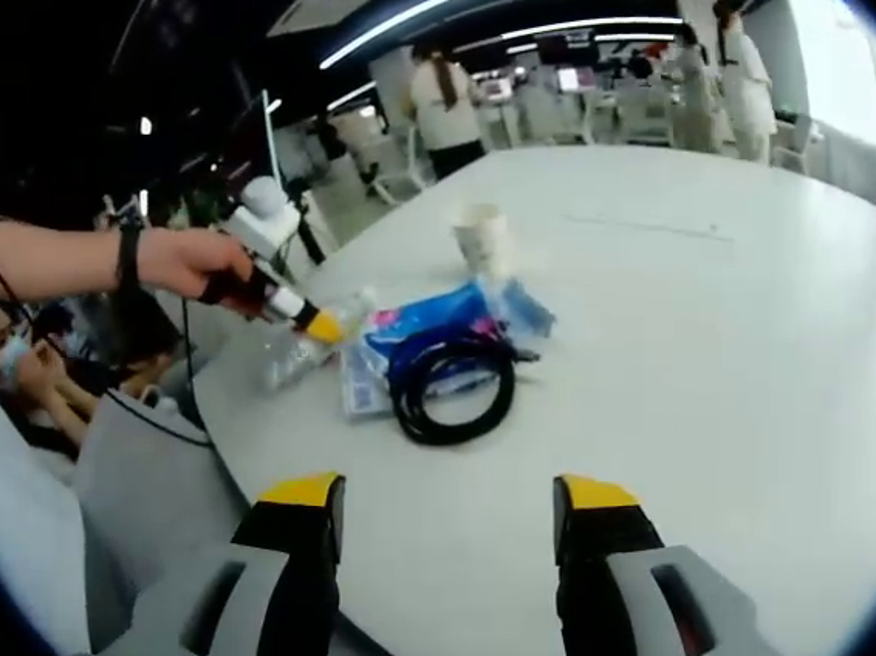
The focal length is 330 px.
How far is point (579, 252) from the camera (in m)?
0.400
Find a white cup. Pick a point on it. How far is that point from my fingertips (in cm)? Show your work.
Where the fingertips would meet: pixel (467, 455), depth ~ 12.8 cm
White cup: pixel (482, 226), depth ~ 35.8 cm
Ahead = object depth - fingertip depth = 35.8 - 12.8 = 23.0 cm
Right of the fingertips ~ 3.6 cm
Down from the fingertips ~ -16.3 cm
Total distance = sqrt(ahead**2 + right**2 + down**2) = sqrt(23.0**2 + 3.6**2 + (-16.3)**2) = 28.4 cm
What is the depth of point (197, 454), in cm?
29.4
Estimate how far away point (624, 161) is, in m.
0.675
